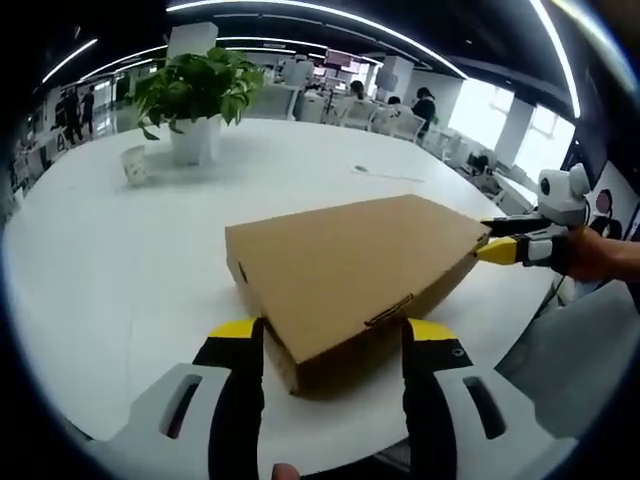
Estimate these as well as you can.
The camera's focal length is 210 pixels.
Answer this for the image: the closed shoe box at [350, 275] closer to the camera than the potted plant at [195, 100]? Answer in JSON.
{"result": true}
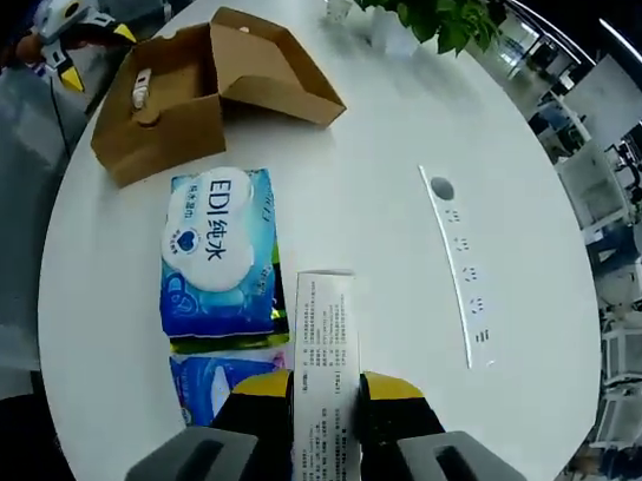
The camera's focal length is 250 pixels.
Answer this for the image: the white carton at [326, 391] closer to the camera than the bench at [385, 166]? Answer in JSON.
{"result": true}
